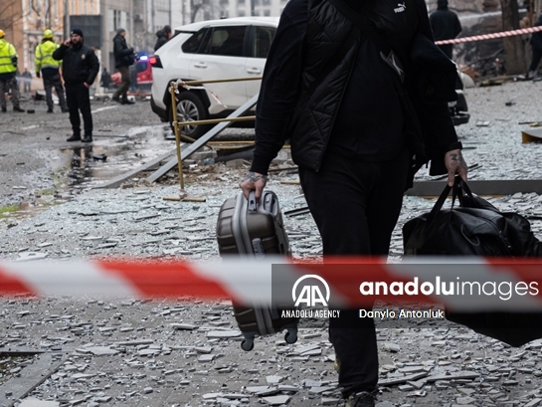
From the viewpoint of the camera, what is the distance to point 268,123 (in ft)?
15.8

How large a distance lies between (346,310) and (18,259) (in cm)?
496

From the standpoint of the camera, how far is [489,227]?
4654 millimetres

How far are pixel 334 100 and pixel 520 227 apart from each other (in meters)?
0.85

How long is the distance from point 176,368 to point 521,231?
202 centimetres

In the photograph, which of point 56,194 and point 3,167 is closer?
point 56,194

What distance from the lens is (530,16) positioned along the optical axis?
3704 cm

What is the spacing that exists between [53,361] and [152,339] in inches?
26.0

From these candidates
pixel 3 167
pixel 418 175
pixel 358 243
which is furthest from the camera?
pixel 3 167

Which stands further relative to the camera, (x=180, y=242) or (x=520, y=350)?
(x=180, y=242)

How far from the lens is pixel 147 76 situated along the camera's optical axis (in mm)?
45609

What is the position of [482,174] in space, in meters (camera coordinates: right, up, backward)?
(2.04, 0.28, -12.00)

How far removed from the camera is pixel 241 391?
5.50 m

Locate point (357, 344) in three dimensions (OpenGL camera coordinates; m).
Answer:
(0.34, -0.56, -4.90)

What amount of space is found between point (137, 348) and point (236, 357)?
0.60 metres

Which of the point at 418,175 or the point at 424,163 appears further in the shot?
the point at 418,175

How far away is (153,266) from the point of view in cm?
388

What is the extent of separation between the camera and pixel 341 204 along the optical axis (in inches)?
188

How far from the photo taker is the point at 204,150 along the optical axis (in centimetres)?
1681

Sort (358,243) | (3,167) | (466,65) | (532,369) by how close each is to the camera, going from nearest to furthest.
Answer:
(358,243), (532,369), (3,167), (466,65)

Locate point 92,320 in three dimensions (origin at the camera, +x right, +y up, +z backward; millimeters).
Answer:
(-1030, -680, -7065)

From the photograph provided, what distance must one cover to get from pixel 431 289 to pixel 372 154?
65 cm

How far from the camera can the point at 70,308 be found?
7.43 metres
